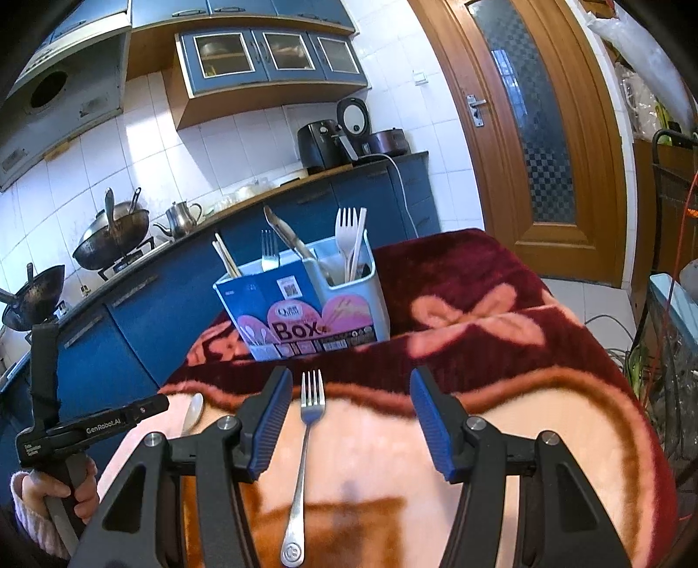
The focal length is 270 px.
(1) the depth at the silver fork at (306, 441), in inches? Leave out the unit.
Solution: 7.8
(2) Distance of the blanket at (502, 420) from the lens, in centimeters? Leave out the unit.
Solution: 15.8
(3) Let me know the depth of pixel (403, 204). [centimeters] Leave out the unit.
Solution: 125.6
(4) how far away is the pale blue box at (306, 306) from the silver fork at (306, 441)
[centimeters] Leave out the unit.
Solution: 13.5
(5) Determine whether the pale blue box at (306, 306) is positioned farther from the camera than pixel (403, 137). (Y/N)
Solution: N
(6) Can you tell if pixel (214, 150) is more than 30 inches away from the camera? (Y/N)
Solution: Y
